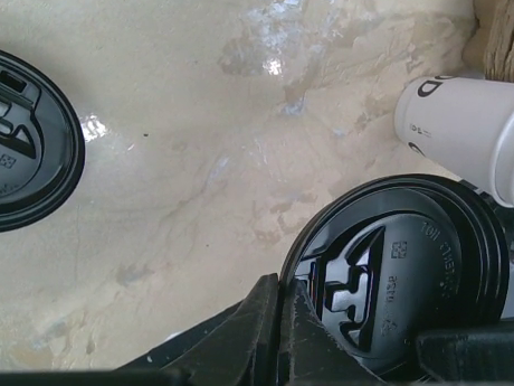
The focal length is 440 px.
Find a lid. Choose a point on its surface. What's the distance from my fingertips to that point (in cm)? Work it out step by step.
Where the fingertips would meet: at (282, 280), depth ≈ 14.8 cm
Lid: at (12, 138), depth ≈ 21.4 cm
Forward = object depth − fingertip depth = 21.4 − 14.8 = 6.6 cm
Right of the fingertips ≈ -13.8 cm
Down from the fingertips ≈ -5.9 cm
Total distance = √(forward² + right² + down²) = √(6.6² + (-13.8)² + (-5.9)²) = 16.4 cm
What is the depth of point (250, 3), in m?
0.265
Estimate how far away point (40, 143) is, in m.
0.221
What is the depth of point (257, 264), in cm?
35.3
